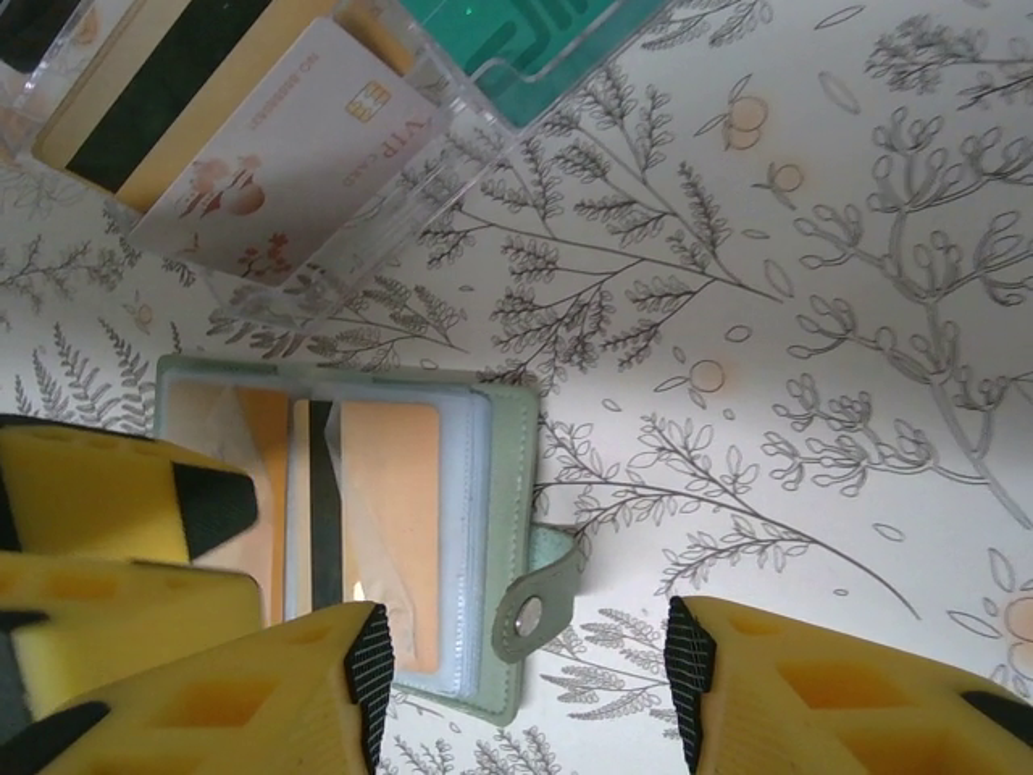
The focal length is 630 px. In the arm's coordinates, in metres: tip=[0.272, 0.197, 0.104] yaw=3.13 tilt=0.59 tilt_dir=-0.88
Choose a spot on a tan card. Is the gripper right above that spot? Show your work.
Tan card: at (393, 517)
Going straight down, the gripper lands at: (654, 510)
Error right in the picture ~ -0.081 m
Error up in the picture ~ -0.005 m
Picture right, in the arm's axes = (cos(yaw), sin(yaw)) = (cos(3.13), sin(3.13)) = (-1.000, 0.012)
Picture up, in the arm's axes = (-sin(yaw), cos(yaw)) = (-0.012, -1.000)
Move = error right * picture right + error up * picture up = -0.081 * (-1.000, 0.012) + (-0.005) * (-0.012, -1.000) = (0.081, 0.004) m
Goal = tip + move = (0.272, 0.197) + (0.081, 0.004) = (0.353, 0.201) m
Distance to move = sqrt(0.081**2 + 0.004**2) = 0.081 m
Lined up (within 0.02 m)? 0.081 >= 0.02, so no
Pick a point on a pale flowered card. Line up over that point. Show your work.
Pale flowered card: at (307, 170)
Going straight down, the gripper lands at: (654, 510)
Error right in the picture ~ -0.093 m
Error up in the picture ~ 0.101 m
Picture right, in the arm's axes = (cos(yaw), sin(yaw)) = (cos(3.13), sin(3.13)) = (-1.000, 0.012)
Picture up, in the arm's axes = (-sin(yaw), cos(yaw)) = (-0.012, -1.000)
Move = error right * picture right + error up * picture up = -0.093 * (-1.000, 0.012) + 0.101 * (-0.012, -1.000) = (0.092, -0.102) m
Goal = tip + move = (0.272, 0.197) + (0.092, -0.102) = (0.364, 0.095) m
Distance to move = sqrt(0.092**2 + (-0.102)**2) = 0.137 m
Already lined up (within 0.02 m)? 0.137 >= 0.02, so no
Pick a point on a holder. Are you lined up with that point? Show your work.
Holder: at (510, 469)
Going straight down, the gripper lands at: (654, 510)
Error right in the picture ~ -0.043 m
Error up in the picture ~ 0.011 m
Picture right, in the arm's axes = (cos(yaw), sin(yaw)) = (cos(3.13), sin(3.13)) = (-1.000, 0.012)
Picture up, in the arm's axes = (-sin(yaw), cos(yaw)) = (-0.012, -1.000)
Move = error right * picture right + error up * picture up = -0.043 * (-1.000, 0.012) + 0.011 * (-0.012, -1.000) = (0.043, -0.012) m
Goal = tip + move = (0.272, 0.197) + (0.043, -0.012) = (0.315, 0.185) m
Distance to move = sqrt(0.043**2 + (-0.012)**2) = 0.045 m
Lined up (within 0.02 m)? 0.045 >= 0.02, so no
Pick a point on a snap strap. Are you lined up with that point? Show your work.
Snap strap: at (525, 611)
Going straight down, the gripper lands at: (654, 510)
Error right in the picture ~ -0.028 m
Error up in the picture ~ -0.021 m
Picture right, in the arm's axes = (cos(yaw), sin(yaw)) = (cos(3.13), sin(3.13)) = (-1.000, 0.012)
Picture up, in the arm's axes = (-sin(yaw), cos(yaw)) = (-0.012, -1.000)
Move = error right * picture right + error up * picture up = -0.028 * (-1.000, 0.012) + (-0.021) * (-0.012, -1.000) = (0.028, 0.021) m
Goal = tip + move = (0.272, 0.197) + (0.028, 0.021) = (0.300, 0.218) m
Distance to move = sqrt(0.028**2 + 0.021**2) = 0.035 m
Lined up (within 0.02 m)? 0.035 >= 0.02, so no
